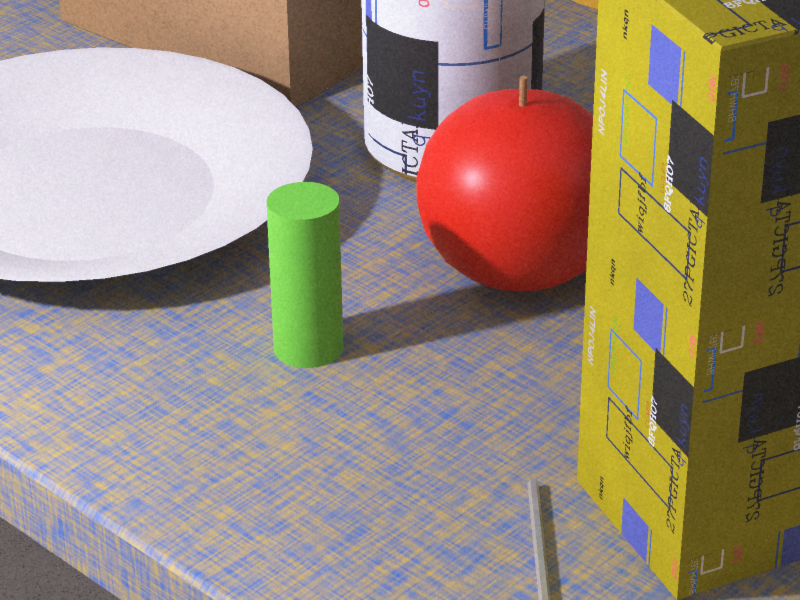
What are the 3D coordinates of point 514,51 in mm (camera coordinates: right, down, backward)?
(41, -88, -789)

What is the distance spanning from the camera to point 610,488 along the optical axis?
0.650 m

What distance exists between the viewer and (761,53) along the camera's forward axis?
53.6 centimetres

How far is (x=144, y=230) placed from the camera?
785 millimetres

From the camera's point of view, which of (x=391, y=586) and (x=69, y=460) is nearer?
(x=391, y=586)

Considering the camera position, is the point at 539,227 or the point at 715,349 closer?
the point at 715,349

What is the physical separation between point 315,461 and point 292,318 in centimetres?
5.4

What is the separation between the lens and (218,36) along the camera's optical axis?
2.859ft

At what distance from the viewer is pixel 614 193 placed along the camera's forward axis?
60.1 cm

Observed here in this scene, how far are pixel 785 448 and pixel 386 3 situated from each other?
0.815 feet

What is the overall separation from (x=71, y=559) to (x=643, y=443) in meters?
0.184

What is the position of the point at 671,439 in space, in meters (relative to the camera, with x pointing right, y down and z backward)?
(0.074, 0.038, -0.605)

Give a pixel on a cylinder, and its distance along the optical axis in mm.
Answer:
[305, 274], 702 mm

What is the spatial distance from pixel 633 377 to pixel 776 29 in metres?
0.121

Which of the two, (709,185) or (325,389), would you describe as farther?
(325,389)

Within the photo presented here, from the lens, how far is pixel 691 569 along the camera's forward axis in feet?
2.040

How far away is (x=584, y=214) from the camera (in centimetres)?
72.4

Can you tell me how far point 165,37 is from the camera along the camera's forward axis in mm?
892
